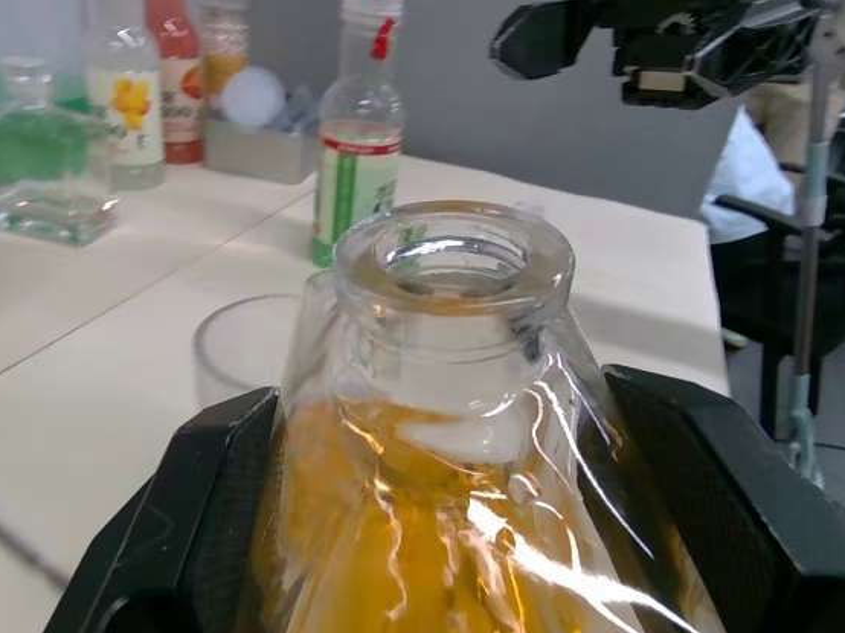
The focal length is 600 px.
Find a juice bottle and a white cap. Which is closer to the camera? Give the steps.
Juice bottle: at (167, 14), depth ≈ 57.5 cm
White cap: at (363, 2), depth ≈ 38.9 cm
Comparison: 38.9 < 57.5
Answer: white cap
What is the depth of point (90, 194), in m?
0.449
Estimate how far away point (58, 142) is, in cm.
42.5
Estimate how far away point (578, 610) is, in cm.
6.8
